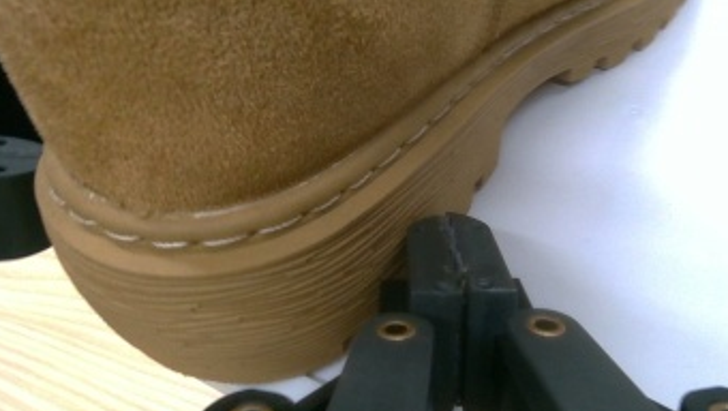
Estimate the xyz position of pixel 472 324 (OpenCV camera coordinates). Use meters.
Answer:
(0.018, 0.020, 0.077)

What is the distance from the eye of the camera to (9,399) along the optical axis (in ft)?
1.044

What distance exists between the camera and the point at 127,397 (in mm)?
300

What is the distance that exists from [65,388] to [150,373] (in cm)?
5.8

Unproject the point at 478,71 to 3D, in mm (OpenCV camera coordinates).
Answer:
(29, -33, 116)

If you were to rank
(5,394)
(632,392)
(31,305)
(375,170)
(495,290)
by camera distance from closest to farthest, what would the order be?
(632,392)
(495,290)
(375,170)
(5,394)
(31,305)

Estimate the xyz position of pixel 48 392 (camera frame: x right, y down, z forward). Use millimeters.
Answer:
(-206, 123, 315)

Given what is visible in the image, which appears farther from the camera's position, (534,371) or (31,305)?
(31,305)

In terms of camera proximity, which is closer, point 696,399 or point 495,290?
point 696,399

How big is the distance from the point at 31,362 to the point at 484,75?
0.365 meters

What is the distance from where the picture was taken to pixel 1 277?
1.305 feet

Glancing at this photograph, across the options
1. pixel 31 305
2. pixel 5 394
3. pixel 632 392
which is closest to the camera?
pixel 632 392

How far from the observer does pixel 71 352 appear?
0.333 m

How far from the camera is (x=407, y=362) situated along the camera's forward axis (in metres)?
0.063

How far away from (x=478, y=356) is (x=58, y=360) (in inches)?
13.79

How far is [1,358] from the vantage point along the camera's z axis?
0.342 m

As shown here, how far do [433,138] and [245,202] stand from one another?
0.147 ft

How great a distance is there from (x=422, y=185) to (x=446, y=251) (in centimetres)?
2.0

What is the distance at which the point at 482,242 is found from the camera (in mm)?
92

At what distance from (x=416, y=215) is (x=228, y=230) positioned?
0.142ft

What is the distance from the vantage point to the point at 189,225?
0.350 feet

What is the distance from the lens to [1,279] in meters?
0.396
